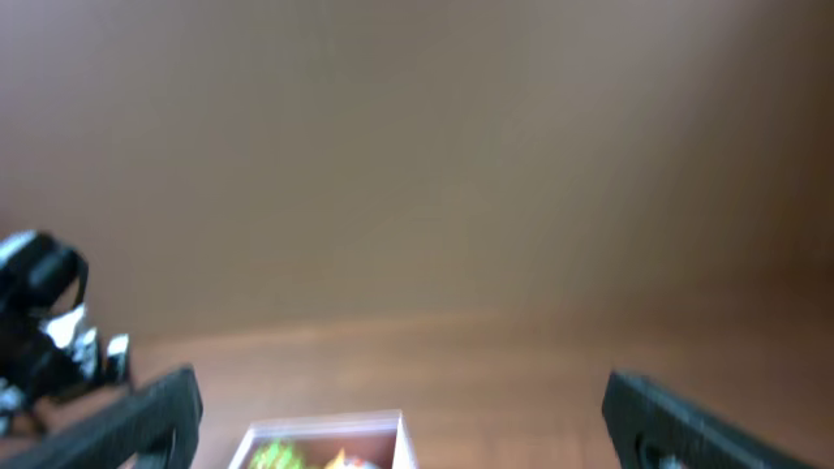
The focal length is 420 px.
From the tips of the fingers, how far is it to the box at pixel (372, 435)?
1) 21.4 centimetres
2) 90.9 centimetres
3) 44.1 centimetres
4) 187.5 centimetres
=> 3
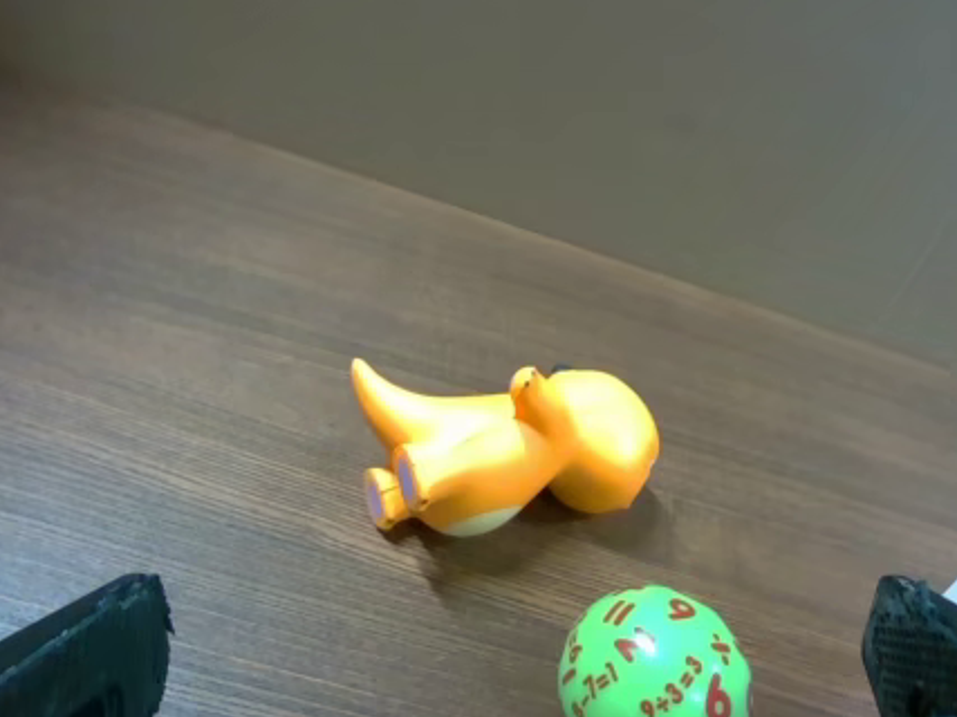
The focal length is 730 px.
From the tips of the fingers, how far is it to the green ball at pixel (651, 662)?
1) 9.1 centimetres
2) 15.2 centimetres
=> 2
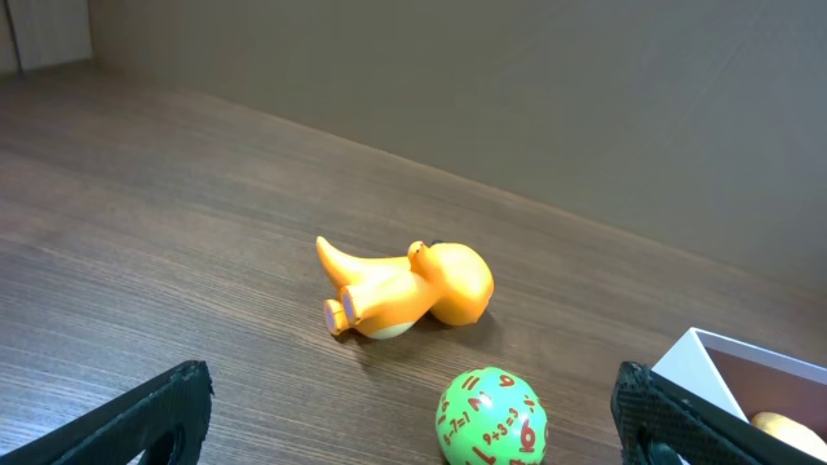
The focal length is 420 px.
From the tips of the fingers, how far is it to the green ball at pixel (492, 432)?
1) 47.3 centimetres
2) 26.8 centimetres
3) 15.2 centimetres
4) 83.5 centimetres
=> 3
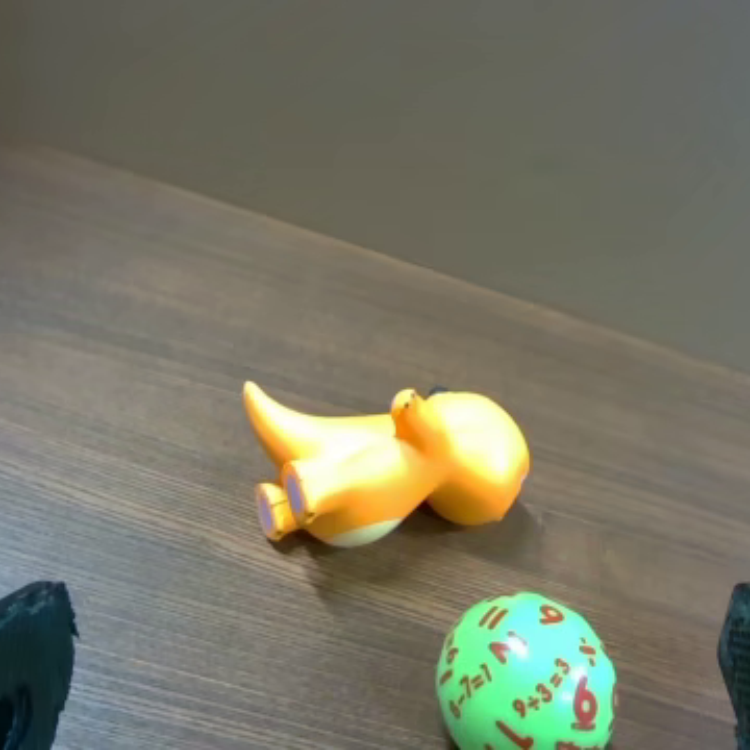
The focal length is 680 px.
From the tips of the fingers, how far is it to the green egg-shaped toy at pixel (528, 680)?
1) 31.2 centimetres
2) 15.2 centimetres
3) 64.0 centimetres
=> 2
